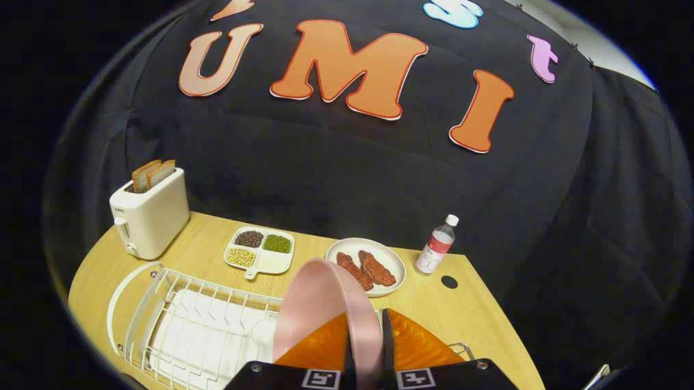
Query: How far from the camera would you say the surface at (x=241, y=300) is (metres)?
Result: 0.327 m
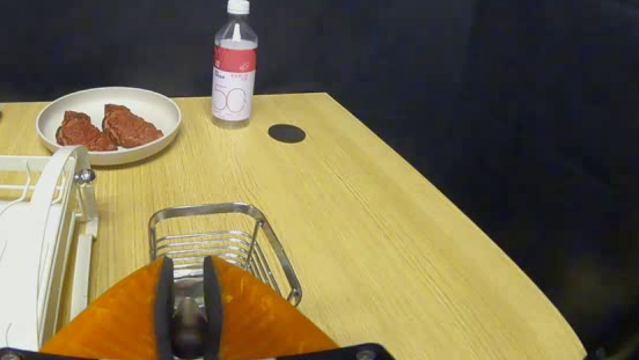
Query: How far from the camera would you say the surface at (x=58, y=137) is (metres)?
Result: 0.374 m
